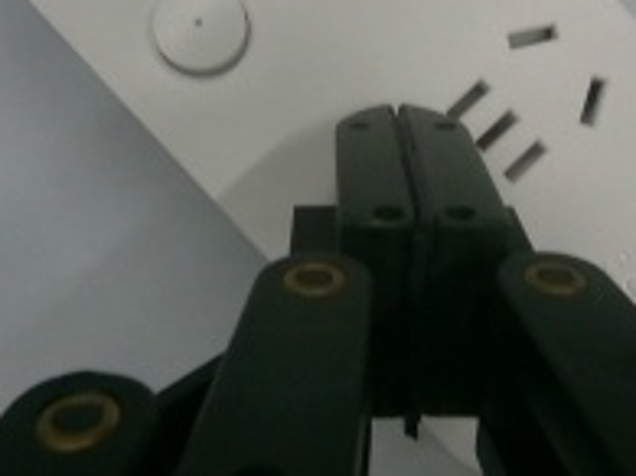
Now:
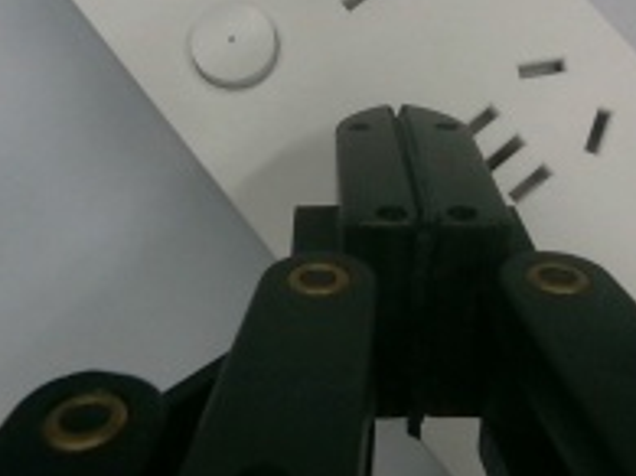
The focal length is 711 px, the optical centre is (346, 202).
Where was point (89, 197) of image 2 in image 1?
out of view
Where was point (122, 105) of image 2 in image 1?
out of view
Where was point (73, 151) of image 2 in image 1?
out of view
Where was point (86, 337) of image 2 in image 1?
out of view
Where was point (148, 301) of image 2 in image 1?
out of view
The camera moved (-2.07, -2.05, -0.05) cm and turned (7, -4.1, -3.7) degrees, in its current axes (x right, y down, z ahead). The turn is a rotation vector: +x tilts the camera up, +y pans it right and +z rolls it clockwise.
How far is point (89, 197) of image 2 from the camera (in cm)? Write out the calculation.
Same point in image 1: out of view, so can't triangulate
Estimated depth ≈ 14.6 cm
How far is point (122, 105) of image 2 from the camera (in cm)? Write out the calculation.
Same point in image 1: out of view, so can't triangulate
Estimated depth ≈ 14.9 cm
